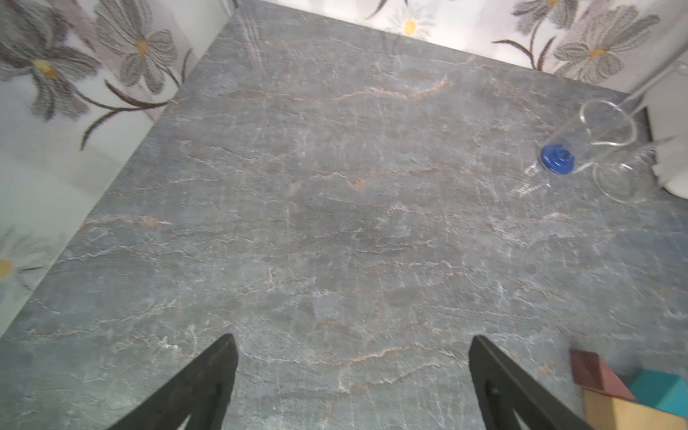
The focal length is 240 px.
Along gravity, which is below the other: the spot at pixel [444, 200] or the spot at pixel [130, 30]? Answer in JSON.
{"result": "spot at pixel [444, 200]"}

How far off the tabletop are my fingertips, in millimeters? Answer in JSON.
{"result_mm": 153}

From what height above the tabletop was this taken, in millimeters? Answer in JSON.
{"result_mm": 260}

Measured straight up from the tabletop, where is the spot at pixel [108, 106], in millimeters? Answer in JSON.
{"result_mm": 18}

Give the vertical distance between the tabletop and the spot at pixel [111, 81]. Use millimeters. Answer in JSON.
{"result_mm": 32}

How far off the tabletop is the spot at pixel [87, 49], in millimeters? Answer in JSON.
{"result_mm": 65}

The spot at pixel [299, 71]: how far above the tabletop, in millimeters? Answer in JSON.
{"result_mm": 0}

